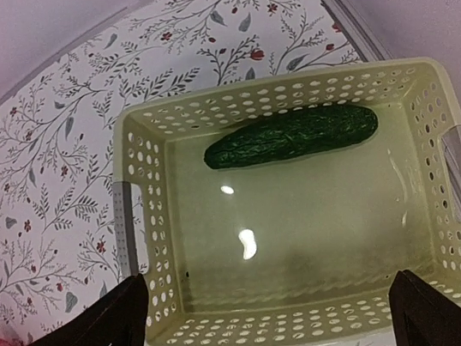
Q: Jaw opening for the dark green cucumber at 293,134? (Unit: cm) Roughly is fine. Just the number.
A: 4
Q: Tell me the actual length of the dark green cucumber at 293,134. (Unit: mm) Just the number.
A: 169
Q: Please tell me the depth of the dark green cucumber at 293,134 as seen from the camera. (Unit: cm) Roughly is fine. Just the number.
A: 26
